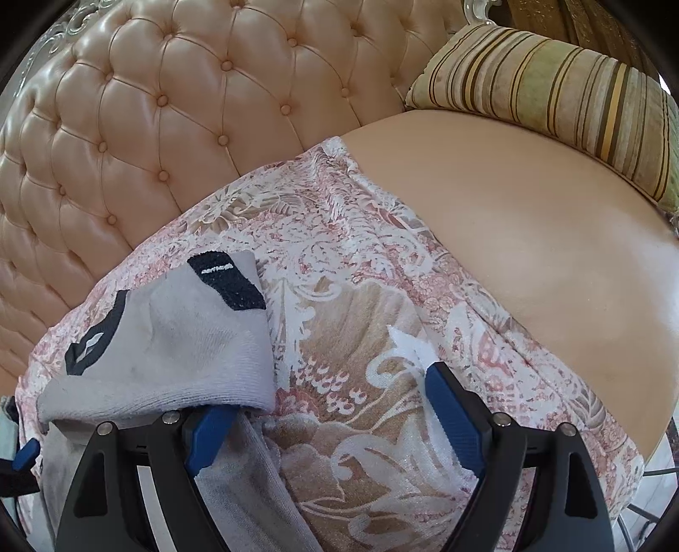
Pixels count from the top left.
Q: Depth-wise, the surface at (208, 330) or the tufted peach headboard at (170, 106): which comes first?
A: surface at (208, 330)
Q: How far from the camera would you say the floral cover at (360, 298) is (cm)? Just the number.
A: 16.1
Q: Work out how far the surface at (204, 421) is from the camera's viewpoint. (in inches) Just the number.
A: 2.8
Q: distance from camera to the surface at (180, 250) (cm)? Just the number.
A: 26.2
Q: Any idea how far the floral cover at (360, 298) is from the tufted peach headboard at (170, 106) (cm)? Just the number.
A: 46.7
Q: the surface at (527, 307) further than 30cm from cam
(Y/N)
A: N.
